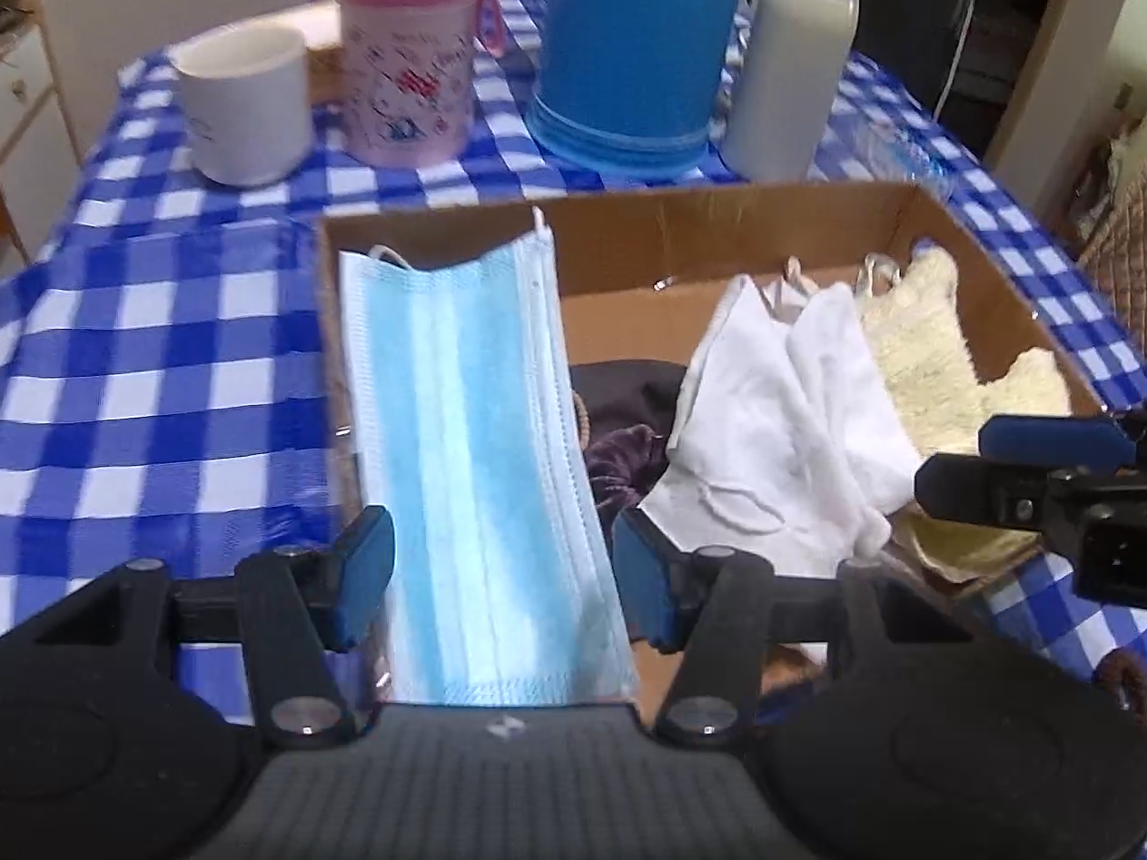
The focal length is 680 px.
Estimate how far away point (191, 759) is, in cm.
4.9
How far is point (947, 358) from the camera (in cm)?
22.3
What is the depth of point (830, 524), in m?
0.206
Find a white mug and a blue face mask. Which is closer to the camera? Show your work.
White mug: at (243, 73), depth: about 32.9 cm
Blue face mask: at (501, 610), depth: about 20.3 cm
Compare the depths: 20.3 < 32.9
Closer to the camera: blue face mask
